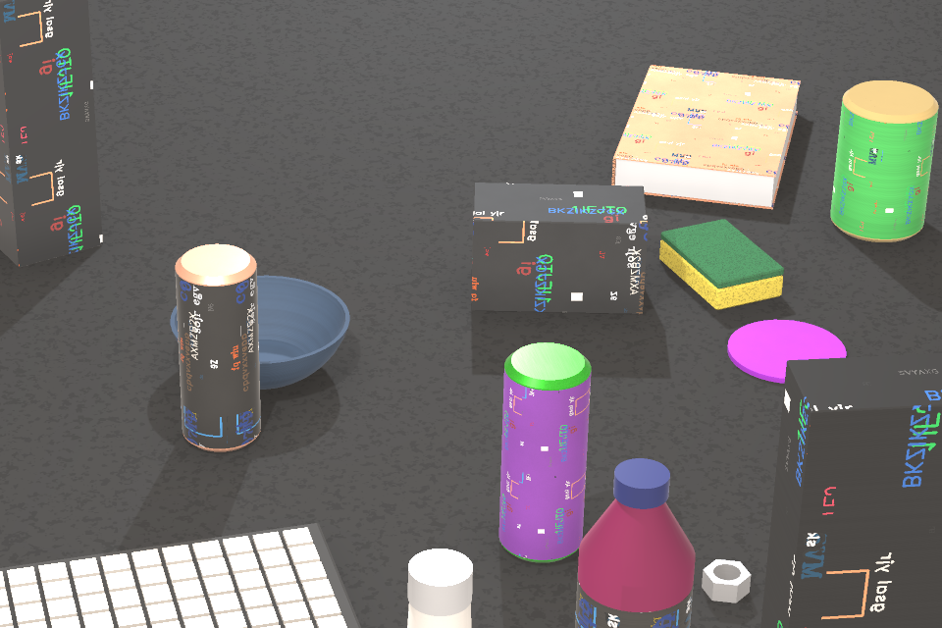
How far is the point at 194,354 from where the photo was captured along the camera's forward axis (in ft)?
5.236

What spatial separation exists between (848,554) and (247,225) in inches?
28.64

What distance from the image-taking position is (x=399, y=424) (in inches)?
65.69

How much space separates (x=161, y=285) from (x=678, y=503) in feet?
1.525

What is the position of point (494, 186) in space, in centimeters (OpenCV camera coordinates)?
(1.7, -9.5, 181.9)

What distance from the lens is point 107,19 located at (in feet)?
7.474

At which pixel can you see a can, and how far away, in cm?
(883, 160), 187.8 cm

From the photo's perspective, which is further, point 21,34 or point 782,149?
point 782,149

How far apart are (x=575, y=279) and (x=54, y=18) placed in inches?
16.78

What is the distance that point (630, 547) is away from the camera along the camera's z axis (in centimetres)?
130.8

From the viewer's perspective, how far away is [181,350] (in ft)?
5.272

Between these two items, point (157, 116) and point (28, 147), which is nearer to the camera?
point (28, 147)

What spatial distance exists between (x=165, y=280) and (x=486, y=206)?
9.96 inches

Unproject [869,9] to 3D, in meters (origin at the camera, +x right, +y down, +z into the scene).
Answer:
(0.383, -0.293, 2.338)

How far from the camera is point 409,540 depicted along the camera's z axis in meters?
1.548

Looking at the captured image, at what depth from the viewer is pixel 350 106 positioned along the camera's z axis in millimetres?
2120

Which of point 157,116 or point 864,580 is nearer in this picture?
point 864,580

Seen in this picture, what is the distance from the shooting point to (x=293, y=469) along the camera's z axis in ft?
5.304

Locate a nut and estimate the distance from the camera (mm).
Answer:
(726, 581), 1493 mm
